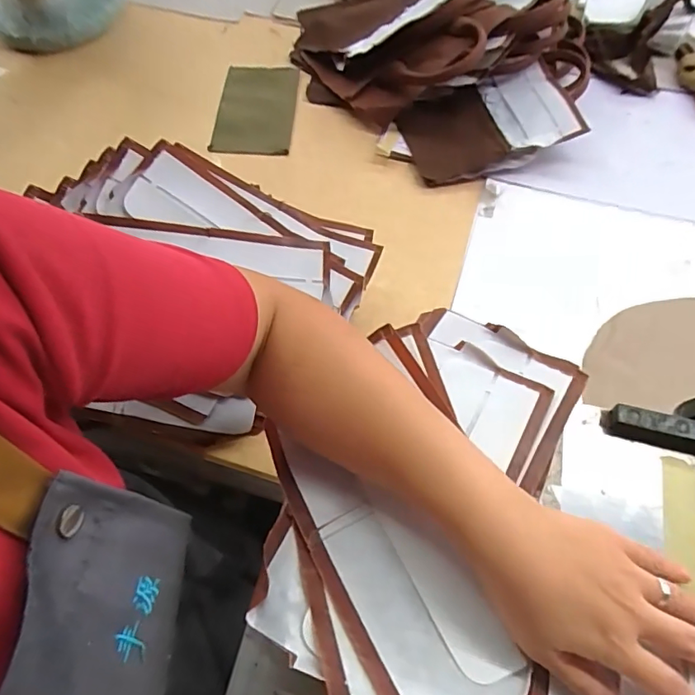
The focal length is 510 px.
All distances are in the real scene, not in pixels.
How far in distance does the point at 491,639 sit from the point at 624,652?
0.07 meters

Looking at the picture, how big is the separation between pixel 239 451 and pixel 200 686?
0.19 metres

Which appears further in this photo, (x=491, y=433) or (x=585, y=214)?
(x=585, y=214)

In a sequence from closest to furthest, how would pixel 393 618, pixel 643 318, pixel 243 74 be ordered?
pixel 393 618, pixel 643 318, pixel 243 74

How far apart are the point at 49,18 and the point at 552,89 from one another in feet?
2.48

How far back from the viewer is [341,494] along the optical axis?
33.4 cm

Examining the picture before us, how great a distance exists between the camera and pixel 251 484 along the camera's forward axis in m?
0.59

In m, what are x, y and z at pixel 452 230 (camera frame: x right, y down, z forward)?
(0.130, -0.144, 0.629)

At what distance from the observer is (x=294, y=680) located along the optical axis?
29.1cm

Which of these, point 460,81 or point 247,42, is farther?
point 247,42

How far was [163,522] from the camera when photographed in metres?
0.27

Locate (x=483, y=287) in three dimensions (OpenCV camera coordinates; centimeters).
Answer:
(17.0, -7.5, 63.5)

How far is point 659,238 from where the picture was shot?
24.62 inches

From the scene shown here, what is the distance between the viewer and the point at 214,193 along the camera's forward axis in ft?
1.60

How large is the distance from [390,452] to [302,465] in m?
0.07

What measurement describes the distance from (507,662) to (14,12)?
1053mm

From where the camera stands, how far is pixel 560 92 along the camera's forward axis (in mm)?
696

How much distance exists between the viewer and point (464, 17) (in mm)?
685

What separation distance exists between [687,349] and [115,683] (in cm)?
56.4

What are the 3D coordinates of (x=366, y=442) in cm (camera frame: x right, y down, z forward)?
(1.2, 5.9, 31.6)

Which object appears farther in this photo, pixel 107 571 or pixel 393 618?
pixel 393 618

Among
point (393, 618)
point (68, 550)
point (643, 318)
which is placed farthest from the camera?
point (643, 318)

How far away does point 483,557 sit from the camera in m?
0.28
